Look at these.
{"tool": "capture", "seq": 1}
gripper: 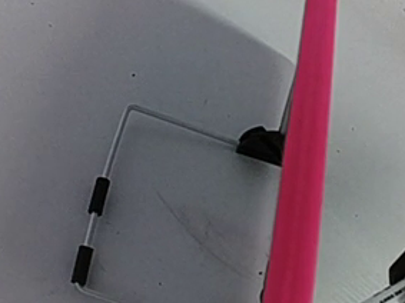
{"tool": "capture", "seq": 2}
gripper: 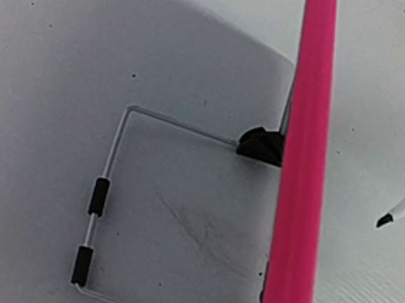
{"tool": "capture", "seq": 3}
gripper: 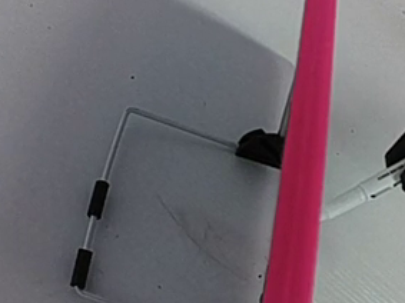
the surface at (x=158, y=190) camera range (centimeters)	37
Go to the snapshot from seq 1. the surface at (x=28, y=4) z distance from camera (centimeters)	43
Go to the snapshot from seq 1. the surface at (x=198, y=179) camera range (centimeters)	38
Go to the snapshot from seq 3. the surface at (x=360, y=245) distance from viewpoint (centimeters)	39
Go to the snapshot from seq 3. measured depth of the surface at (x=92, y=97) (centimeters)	40
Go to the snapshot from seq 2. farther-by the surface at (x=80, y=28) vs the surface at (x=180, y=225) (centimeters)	7
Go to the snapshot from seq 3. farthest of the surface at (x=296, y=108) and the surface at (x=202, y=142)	surface at (x=202, y=142)
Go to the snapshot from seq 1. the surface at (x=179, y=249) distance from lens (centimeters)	35
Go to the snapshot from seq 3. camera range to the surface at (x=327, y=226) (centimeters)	39
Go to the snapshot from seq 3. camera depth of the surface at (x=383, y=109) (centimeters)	48
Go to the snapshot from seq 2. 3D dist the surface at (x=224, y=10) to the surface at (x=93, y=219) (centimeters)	26
